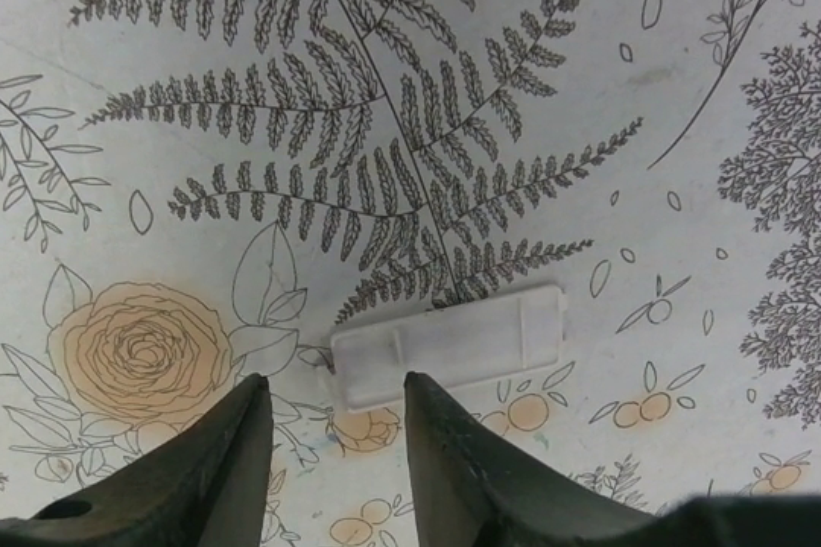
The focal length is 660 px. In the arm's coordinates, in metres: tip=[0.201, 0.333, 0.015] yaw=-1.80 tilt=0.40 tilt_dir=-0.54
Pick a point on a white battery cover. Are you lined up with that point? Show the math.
White battery cover: at (447, 341)
Spot straight below the gripper: (332, 363)
Offset right in the image ≈ 0.027 m
Offset up in the image ≈ 0.005 m
Image right, in the arm's axes = (cos(yaw), sin(yaw)) = (cos(-1.80), sin(-1.80)) = (-0.227, -0.974)
Image up, in the arm's axes = (-sin(yaw), cos(yaw)) = (0.974, -0.227)
Move = offset right * image right + offset up * image up = 0.027 * (-0.227, -0.974) + 0.005 * (0.974, -0.227) = (-0.001, -0.027) m
Goal = tip + move = (0.201, 0.333) + (-0.001, -0.027) = (0.200, 0.306) m
Distance to move = sqrt((-0.001)^2 + (-0.027)^2) = 0.027 m
Lined up (within 0.02 m)? 0.027 >= 0.02, so no
